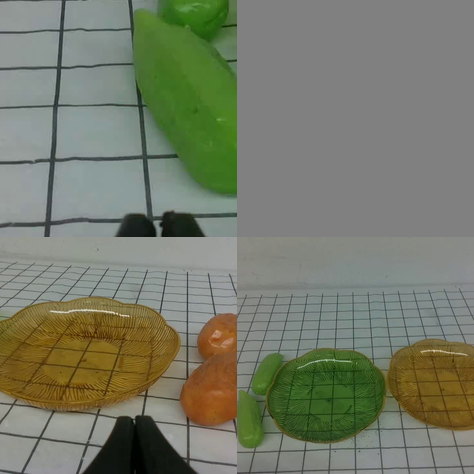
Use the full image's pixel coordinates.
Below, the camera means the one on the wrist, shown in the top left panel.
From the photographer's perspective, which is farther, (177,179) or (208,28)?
(208,28)

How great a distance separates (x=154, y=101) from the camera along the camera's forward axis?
29.0 cm

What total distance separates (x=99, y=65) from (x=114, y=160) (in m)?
0.078

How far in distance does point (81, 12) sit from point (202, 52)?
0.128 metres

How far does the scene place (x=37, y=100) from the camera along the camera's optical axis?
32.6 centimetres

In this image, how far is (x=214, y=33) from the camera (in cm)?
35.3

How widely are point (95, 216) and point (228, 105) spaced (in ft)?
0.261

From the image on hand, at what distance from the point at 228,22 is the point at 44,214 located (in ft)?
0.610

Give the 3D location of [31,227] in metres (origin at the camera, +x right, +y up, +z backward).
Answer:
(-0.039, -0.049, -0.264)

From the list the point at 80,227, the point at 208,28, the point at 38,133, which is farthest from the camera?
the point at 208,28

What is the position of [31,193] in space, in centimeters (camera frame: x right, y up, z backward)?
(-4.1, -3.6, -27.7)

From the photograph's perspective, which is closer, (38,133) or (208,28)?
(38,133)

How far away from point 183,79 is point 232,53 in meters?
0.092

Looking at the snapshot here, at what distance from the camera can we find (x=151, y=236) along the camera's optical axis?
10.4 centimetres

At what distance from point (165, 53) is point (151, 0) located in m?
0.117

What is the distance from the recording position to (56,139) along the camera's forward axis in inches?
11.95

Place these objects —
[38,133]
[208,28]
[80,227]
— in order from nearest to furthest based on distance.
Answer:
[80,227], [38,133], [208,28]

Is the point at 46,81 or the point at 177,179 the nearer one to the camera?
the point at 177,179

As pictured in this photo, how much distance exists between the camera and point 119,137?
0.304 m

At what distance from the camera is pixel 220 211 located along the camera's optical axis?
0.269 metres

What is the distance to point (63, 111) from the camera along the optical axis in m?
0.319

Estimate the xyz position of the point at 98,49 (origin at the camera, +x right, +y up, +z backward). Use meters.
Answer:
(-0.012, 0.043, -0.360)

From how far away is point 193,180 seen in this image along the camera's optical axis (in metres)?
0.283
